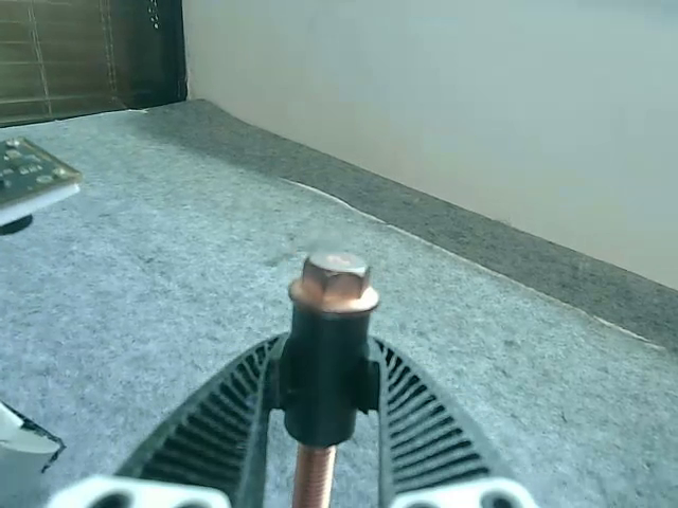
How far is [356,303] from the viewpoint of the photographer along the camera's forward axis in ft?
0.353

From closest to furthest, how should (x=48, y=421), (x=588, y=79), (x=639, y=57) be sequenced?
1. (x=48, y=421)
2. (x=639, y=57)
3. (x=588, y=79)

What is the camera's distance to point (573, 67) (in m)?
0.407

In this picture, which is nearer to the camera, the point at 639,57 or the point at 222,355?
the point at 222,355

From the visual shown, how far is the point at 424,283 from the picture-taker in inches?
15.11

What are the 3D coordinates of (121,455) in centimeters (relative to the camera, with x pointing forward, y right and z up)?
(23.1, -11.1, -9.7)

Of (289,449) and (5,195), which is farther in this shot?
(289,449)

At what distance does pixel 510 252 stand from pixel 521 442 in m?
0.215

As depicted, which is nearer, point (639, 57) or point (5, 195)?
point (5, 195)

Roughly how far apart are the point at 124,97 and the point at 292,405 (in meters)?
0.691

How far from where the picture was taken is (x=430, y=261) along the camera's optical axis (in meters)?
0.413

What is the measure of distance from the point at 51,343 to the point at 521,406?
28.2 centimetres

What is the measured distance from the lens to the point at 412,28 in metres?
0.485

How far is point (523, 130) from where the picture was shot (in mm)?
451

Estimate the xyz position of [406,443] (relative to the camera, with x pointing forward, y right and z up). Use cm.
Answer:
(8.8, 1.0, -3.5)

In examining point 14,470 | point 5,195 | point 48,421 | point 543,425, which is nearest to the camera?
point 5,195

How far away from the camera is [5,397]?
251 mm

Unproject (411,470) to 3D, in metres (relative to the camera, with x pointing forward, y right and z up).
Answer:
(0.082, 0.010, -0.037)

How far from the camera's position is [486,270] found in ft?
1.347

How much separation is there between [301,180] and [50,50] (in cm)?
36.5

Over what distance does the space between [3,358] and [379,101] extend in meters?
0.422

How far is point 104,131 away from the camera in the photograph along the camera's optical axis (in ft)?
1.941

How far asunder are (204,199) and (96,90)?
322 mm
